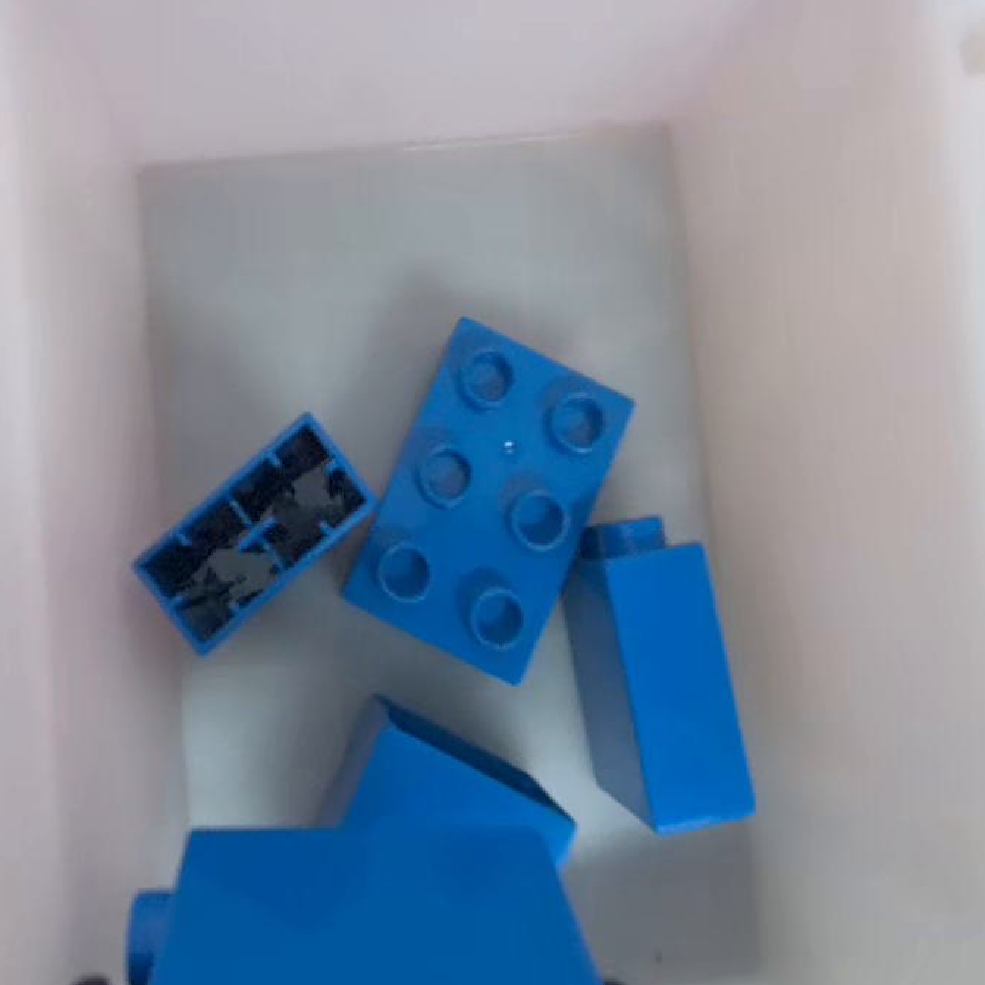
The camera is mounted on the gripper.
What's your best estimate of how long the square blue brick at (286,508) is (cm)? About 3.2 cm.
Estimate the square blue brick at (286,508)'s real width, not how big it looks in the image. Use cm. About 1.6 cm.
